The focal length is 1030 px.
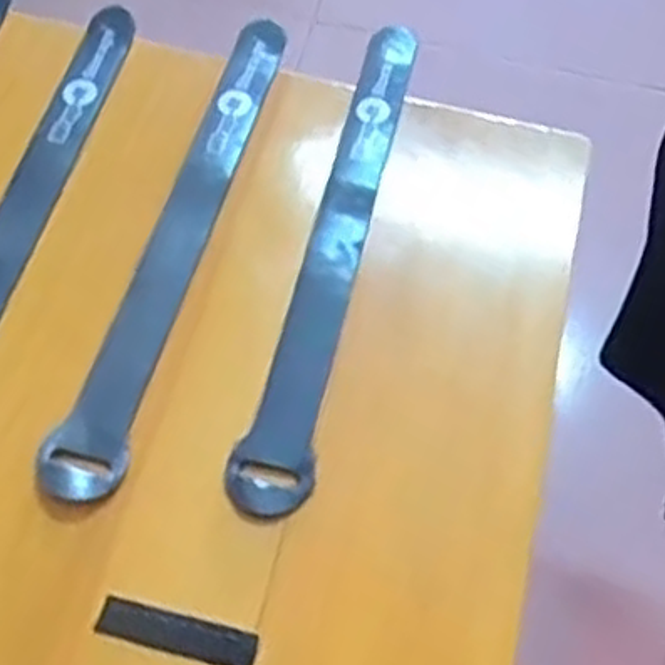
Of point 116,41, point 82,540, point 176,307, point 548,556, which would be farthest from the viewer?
point 548,556

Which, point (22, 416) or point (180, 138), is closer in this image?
point (22, 416)

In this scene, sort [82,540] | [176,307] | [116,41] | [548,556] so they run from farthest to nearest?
[548,556], [116,41], [176,307], [82,540]

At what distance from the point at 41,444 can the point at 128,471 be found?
0.029 metres

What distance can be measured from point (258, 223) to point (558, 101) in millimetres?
1174

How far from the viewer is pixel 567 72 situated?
4.638 ft

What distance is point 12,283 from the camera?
36.2 cm

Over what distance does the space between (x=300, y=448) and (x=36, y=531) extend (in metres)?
0.083

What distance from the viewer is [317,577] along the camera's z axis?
12.63 inches

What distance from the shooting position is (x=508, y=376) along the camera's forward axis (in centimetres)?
35.5

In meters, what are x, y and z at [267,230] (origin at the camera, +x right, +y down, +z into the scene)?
(-0.023, -0.037, 0.371)

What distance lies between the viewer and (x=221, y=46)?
1.548 m

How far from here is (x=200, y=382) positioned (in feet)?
1.141

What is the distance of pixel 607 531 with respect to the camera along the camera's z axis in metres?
0.850

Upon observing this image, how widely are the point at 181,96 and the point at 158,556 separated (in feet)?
0.557

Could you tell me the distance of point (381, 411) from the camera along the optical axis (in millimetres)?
346

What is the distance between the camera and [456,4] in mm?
1417

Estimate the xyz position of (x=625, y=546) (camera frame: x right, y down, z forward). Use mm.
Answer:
(236, 169, 847)

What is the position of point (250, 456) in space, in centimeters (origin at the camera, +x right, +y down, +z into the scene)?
(-2.6, 3.8, 33.7)

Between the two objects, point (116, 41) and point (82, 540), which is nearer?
point (82, 540)

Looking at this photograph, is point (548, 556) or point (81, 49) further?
point (548, 556)

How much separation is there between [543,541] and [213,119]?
0.561 m

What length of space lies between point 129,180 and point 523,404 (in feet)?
0.530
